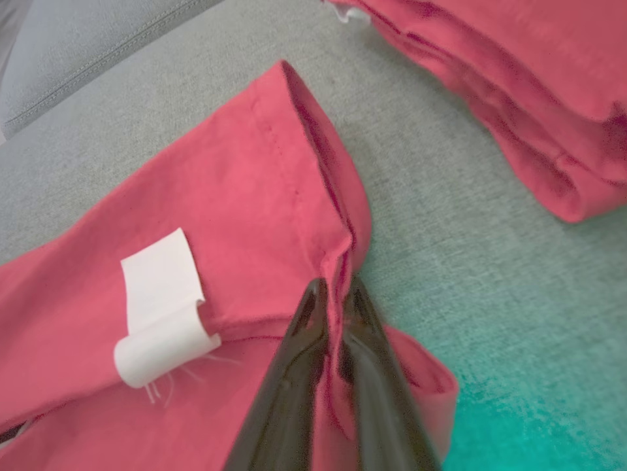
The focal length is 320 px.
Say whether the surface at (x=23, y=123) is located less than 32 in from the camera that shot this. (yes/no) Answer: yes
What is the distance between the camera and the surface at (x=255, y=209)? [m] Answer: Depth: 0.116 m.
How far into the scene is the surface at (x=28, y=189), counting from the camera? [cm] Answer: 19.8 cm from the camera.
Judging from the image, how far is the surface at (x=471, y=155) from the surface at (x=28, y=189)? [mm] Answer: Somewhere around 241 mm.
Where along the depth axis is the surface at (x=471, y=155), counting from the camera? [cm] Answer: I'd estimate 11.1 cm.
